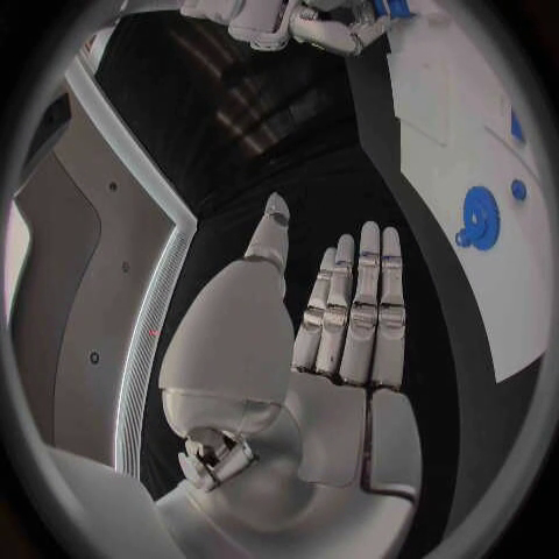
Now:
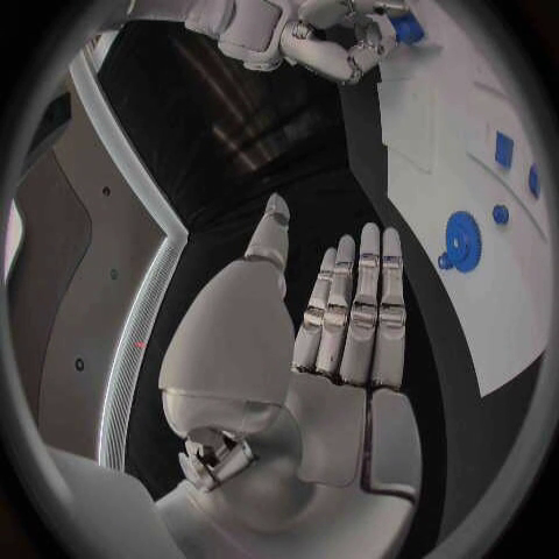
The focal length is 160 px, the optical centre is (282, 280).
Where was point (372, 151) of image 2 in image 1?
[383, 126]
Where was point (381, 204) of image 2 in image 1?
[394, 181]
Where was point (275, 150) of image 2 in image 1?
[281, 132]
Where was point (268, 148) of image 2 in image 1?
[274, 130]
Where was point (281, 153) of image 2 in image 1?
[288, 133]
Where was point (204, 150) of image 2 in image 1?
[209, 137]
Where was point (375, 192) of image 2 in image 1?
[388, 169]
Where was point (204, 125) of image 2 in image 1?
[207, 111]
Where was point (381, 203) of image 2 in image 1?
[394, 180]
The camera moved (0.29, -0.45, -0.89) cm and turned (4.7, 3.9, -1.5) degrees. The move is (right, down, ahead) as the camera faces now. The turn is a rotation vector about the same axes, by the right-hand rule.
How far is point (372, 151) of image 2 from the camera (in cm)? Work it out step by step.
Same point in image 1: (383, 126)
Lens distortion: too large to triangulate
Estimated depth ≈ 29.2 cm
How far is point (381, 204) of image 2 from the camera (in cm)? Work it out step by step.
Same point in image 1: (394, 181)
Lens distortion: too large to triangulate
Estimated depth ≈ 34.4 cm
